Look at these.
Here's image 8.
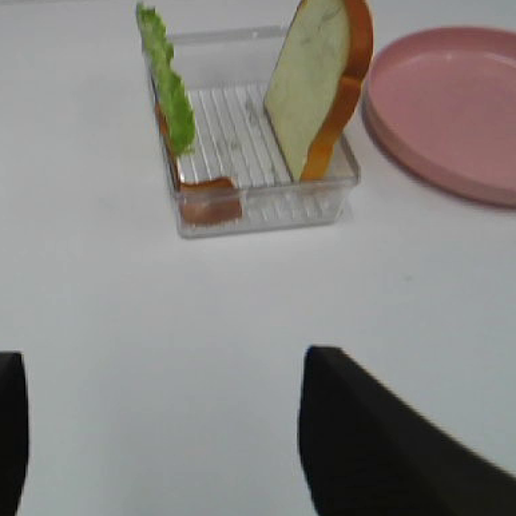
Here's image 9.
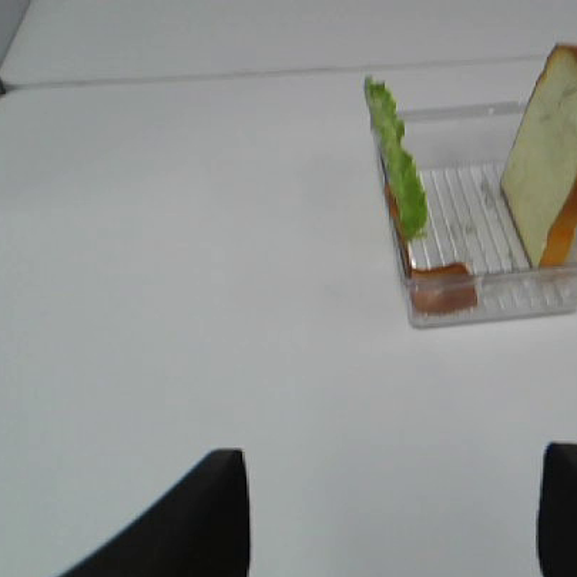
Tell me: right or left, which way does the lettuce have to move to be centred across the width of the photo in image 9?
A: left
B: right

A

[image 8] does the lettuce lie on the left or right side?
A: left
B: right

A

